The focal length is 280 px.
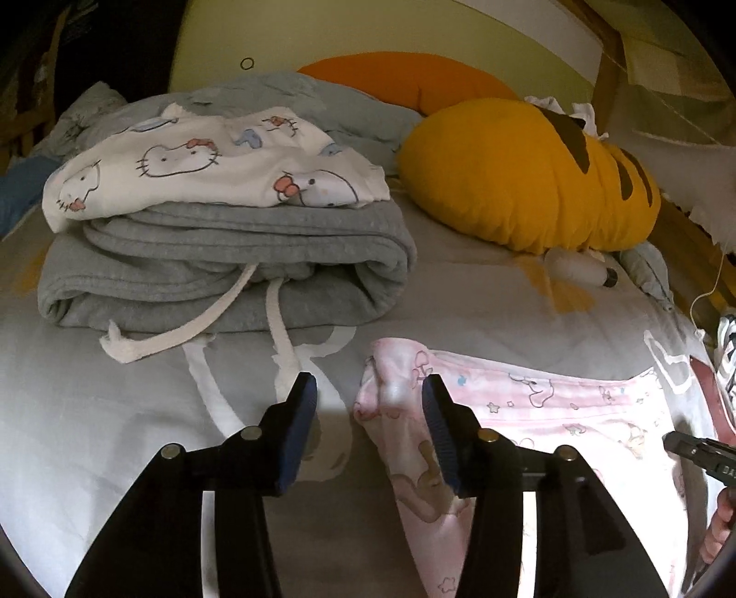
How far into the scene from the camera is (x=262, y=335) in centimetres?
16.4

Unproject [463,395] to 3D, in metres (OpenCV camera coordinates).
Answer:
(0.054, 0.049, 0.145)

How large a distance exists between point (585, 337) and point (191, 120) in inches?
14.80

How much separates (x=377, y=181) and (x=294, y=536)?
0.676 feet

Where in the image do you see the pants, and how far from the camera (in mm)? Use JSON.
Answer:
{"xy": [543, 414], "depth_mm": 141}

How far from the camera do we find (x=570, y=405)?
0.15 metres

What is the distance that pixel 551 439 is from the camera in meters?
0.13

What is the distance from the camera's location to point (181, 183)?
11.2 centimetres

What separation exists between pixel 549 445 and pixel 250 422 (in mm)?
164

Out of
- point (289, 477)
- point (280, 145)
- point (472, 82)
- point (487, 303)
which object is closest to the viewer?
point (289, 477)

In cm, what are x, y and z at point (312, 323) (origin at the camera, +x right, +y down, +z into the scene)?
(-3.4, 1.1, 17.8)

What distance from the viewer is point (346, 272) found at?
0.20 meters

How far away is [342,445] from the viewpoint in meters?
0.12

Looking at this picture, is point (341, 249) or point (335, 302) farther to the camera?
point (335, 302)

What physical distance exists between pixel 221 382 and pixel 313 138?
16.6cm

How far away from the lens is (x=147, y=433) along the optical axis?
98 mm

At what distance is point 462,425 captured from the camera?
8.0cm

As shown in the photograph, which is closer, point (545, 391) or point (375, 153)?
point (545, 391)
